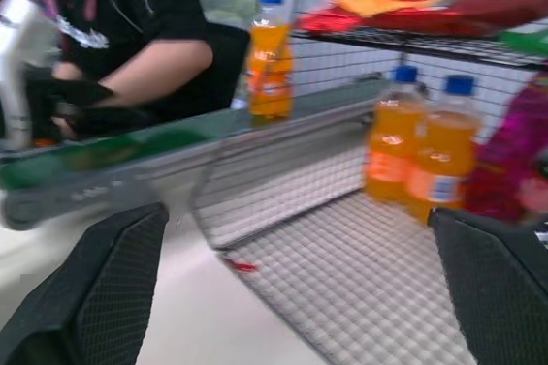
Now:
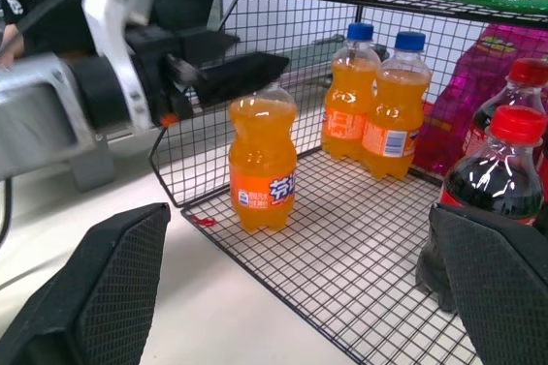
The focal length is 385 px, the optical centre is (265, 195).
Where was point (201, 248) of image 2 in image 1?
[239, 296]
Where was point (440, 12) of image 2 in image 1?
[503, 60]
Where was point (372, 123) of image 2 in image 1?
[419, 167]
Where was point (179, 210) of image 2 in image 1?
[216, 253]
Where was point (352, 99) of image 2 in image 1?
[397, 141]
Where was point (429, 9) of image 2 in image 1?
[489, 57]
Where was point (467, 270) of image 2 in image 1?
on the gripper
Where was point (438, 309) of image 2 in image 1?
out of view
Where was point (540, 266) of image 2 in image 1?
on the gripper
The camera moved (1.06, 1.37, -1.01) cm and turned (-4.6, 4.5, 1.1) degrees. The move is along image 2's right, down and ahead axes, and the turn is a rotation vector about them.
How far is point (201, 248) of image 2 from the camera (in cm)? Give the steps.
Match in image 1: (239, 296)
Lens distortion: small
Corrected for the turn = (239, 296) rotated by (4.6, -4.5, -1.1) degrees = (211, 265)
Disparity in y = 265 − 248 = 17 px
Pixels from centre = 265 − 195 = 70 px
Depth = (focal length × move down − pixels from centre × move ahead) ÷ disparity = (385 × 1.37 − 70 × (-1.01)) ÷ 17 = (527.45 − (-70.7)) ÷ 17 = 598.15 ÷ 17 = 35.2 cm
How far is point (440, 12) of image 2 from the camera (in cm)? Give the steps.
Match in image 1: (503, 60)
Lens distortion: small
Corrected for the turn = (503, 60) rotated by (4.6, -4.5, -1.1) degrees = (467, 27)
Disparity in x = 467 − 440 = 27 px
Pixels from centre = 467 − 265 = 202 px
Depth = (focal length × move right − pixels from centre × move ahead) ÷ disparity = (385 × 1.06 − 202 × (-1.01)) ÷ 27 = (408.1 − (-204.02)) ÷ 27 = 612.12 ÷ 27 = 22.7 cm
